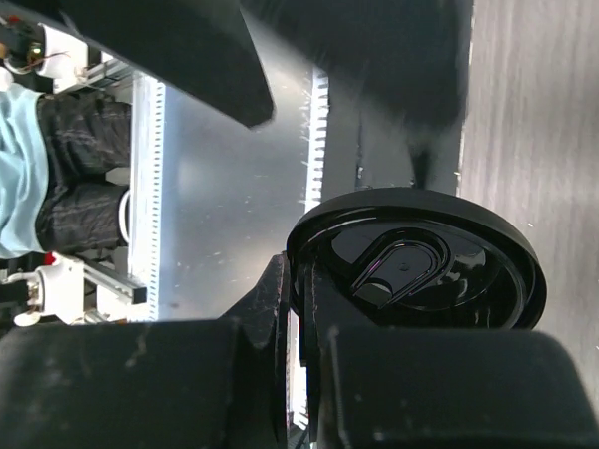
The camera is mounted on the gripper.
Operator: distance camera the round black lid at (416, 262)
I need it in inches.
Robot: I'd say 5 in.
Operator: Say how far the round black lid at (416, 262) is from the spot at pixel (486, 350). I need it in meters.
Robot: About 0.11 m, straight-line.
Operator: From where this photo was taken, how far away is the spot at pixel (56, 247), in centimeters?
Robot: About 83 cm from the camera.
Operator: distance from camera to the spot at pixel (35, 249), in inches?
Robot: Around 32 in.
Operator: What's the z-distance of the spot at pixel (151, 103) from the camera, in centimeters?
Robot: Somewhere near 69 cm.
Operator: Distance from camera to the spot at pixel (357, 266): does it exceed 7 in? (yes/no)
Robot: No
